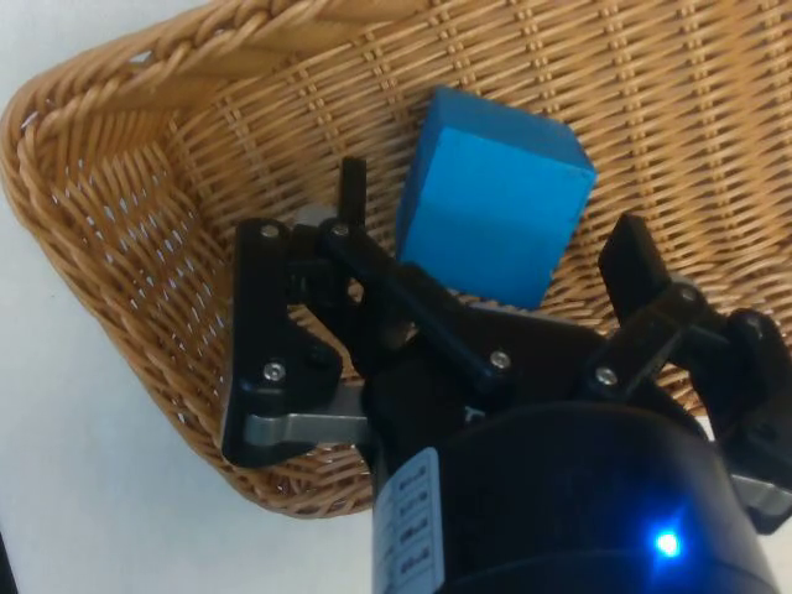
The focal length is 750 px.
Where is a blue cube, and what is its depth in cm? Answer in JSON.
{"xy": [501, 178], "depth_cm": 22.3}
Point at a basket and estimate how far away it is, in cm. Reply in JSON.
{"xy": [215, 118], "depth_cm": 27.2}
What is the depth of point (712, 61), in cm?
25.7
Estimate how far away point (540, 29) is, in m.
0.253
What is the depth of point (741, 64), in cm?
25.8
